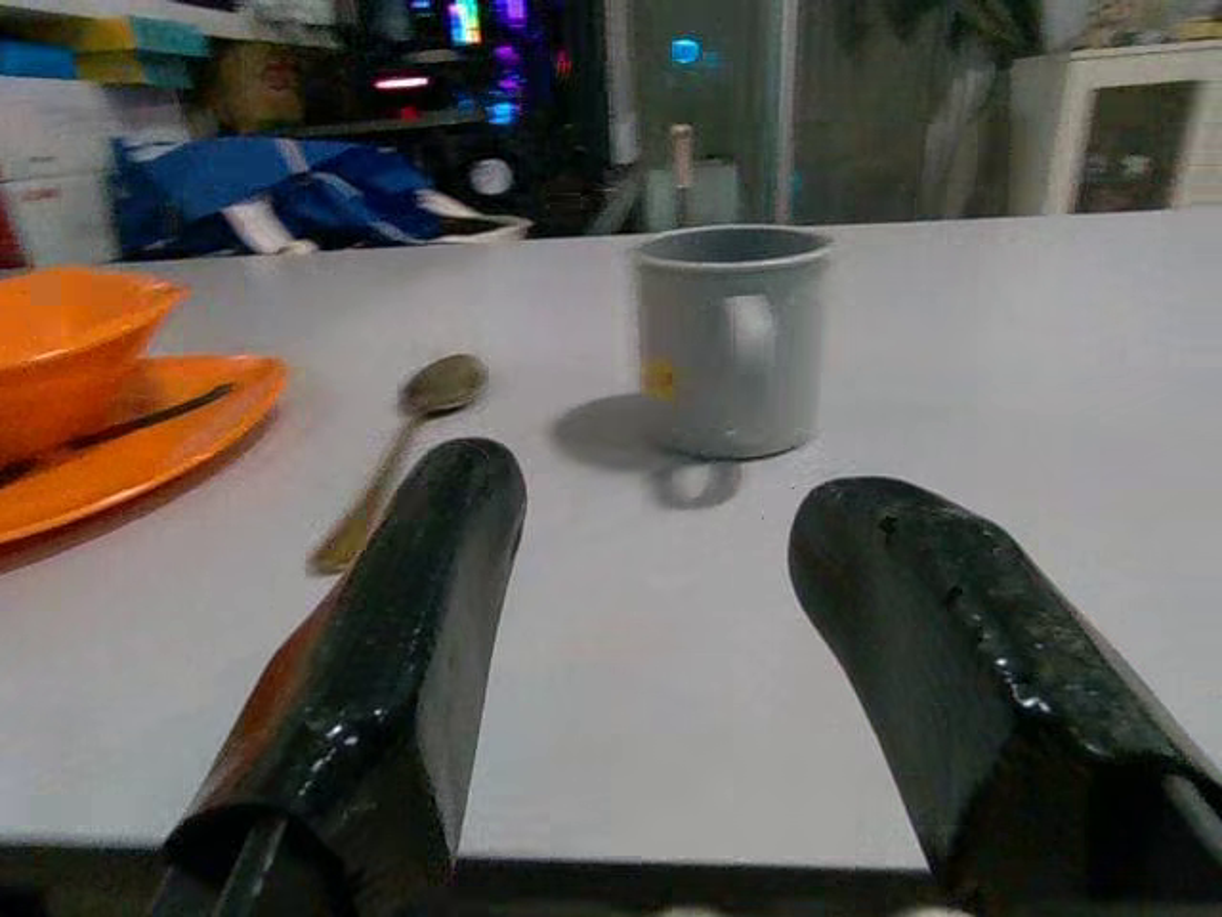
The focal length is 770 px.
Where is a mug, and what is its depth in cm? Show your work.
Location: (732, 333)
Edges: (638, 341), (821, 341)
Span in pixels = 821 - 638 = 183 px
Actual span ~ 7.2 cm
Depth = focal length * actual span / span in pixels = 770 * 7.2 / 183 = 30.3 cm
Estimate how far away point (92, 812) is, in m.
0.170
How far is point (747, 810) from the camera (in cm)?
15.8
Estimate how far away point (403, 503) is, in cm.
8.2
